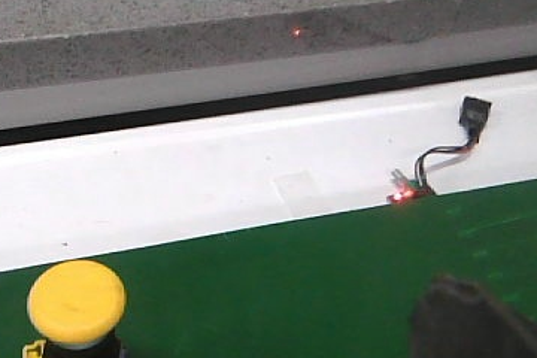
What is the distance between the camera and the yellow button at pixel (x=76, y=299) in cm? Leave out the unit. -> 27.5
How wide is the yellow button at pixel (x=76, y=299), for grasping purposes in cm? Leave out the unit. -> 3.5
